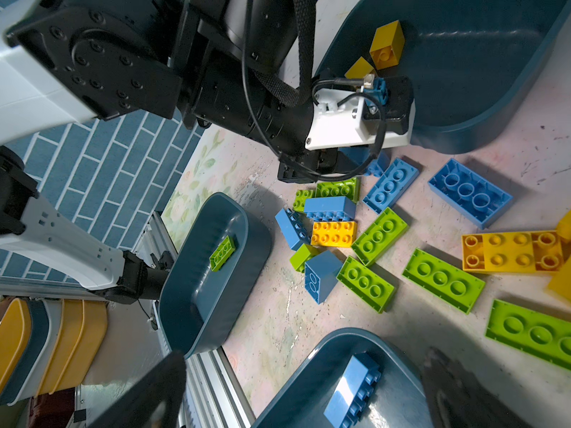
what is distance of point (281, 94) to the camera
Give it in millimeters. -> roughly 183 millimeters
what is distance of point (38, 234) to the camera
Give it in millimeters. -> roughly 304 millimeters
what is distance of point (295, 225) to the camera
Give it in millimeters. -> roughly 343 millimeters
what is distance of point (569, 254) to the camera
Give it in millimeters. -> roughly 171 millimeters
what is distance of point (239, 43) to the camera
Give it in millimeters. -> roughly 152 millimeters
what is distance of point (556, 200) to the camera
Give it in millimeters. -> roughly 192 millimeters
